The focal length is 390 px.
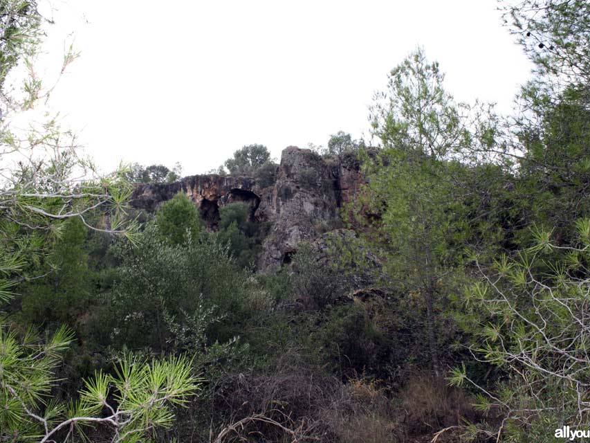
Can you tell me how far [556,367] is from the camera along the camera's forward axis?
3497 millimetres

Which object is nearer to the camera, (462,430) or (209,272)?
(462,430)

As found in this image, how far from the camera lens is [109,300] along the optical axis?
22.1ft

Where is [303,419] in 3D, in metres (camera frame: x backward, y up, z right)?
(-4.52, -2.27, 0.11)

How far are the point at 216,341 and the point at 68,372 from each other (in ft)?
8.95

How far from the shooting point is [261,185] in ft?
112

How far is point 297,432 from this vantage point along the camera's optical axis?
13.8 feet

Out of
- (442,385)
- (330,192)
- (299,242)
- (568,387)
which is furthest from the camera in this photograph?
(330,192)

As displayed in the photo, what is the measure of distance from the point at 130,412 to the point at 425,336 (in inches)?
246

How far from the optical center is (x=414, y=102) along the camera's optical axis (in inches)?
243

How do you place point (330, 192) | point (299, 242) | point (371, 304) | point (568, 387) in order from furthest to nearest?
point (330, 192)
point (299, 242)
point (371, 304)
point (568, 387)

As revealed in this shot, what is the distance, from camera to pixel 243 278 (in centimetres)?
734

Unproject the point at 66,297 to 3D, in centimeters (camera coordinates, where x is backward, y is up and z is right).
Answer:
(-926, -174, -525)

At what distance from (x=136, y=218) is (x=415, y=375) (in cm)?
573

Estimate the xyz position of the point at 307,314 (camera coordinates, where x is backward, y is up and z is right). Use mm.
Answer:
(-8355, -1972, 271)

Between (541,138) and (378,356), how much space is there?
5123 millimetres

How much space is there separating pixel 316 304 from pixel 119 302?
4251 millimetres

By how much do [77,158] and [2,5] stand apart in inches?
40.3

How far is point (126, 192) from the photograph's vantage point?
2.45 meters

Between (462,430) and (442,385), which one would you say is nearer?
(462,430)

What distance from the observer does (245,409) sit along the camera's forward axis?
4.80 meters

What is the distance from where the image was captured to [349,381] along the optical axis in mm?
6015

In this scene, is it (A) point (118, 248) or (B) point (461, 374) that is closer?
(B) point (461, 374)
